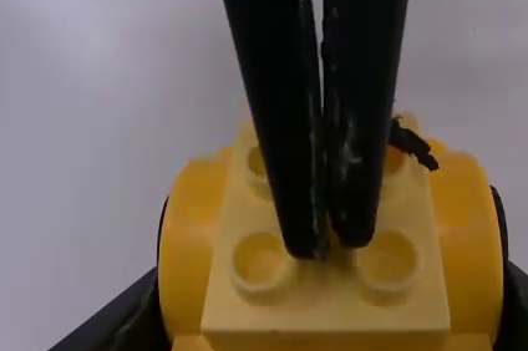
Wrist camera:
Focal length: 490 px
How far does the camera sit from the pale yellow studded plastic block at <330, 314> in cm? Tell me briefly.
6.2 centimeters from the camera.
